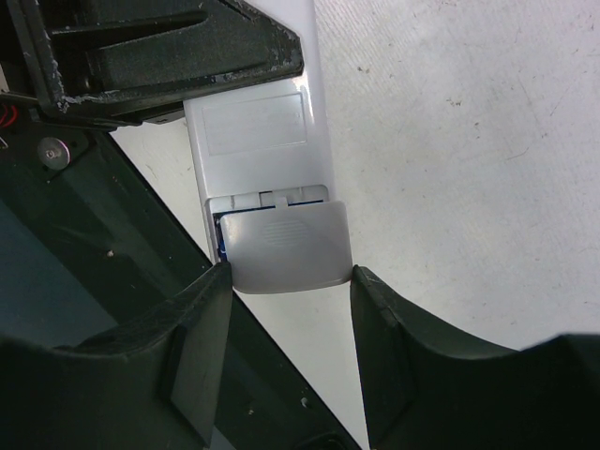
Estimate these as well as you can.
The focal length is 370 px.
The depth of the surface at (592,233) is thirteen inches.
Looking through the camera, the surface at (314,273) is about six inches away.
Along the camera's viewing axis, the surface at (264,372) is sixteen inches out.
